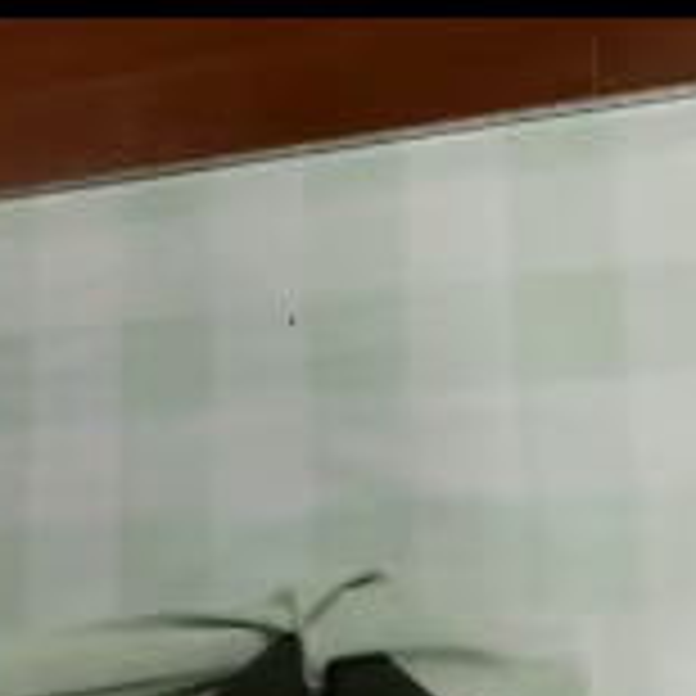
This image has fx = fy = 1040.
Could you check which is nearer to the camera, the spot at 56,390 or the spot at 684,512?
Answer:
The spot at 684,512
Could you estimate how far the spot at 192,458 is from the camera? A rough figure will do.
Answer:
40 centimeters
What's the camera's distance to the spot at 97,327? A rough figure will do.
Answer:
42 centimeters
